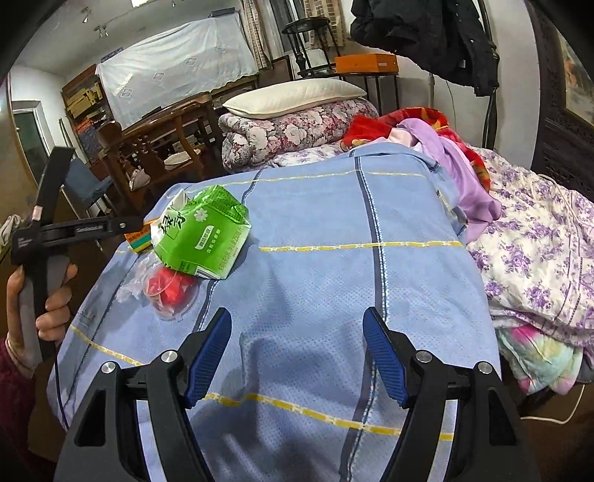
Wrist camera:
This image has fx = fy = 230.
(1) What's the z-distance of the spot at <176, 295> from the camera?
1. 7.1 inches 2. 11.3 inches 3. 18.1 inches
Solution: 1
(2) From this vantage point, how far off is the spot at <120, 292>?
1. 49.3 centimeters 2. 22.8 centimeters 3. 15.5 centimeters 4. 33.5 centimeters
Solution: 2
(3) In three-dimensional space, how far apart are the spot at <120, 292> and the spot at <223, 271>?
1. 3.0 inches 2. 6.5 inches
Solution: 2
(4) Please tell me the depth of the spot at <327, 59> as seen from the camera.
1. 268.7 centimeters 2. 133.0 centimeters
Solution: 2
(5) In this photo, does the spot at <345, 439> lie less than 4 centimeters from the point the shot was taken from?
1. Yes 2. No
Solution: 2
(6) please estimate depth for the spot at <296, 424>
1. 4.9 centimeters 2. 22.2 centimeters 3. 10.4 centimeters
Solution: 3
